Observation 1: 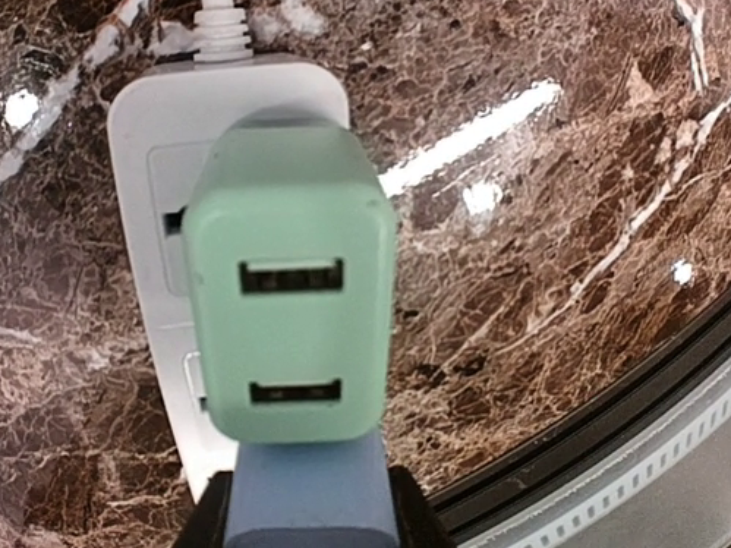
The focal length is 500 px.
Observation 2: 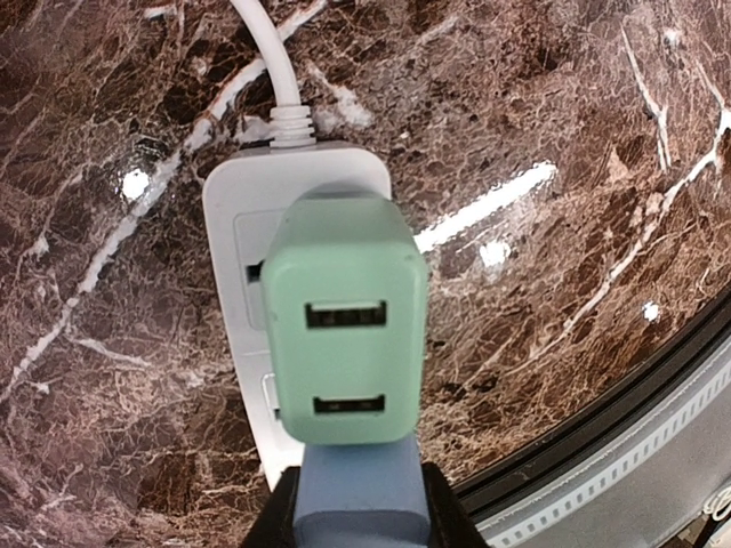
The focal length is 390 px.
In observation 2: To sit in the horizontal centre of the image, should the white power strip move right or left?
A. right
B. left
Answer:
A.
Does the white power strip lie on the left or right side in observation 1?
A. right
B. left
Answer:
B.
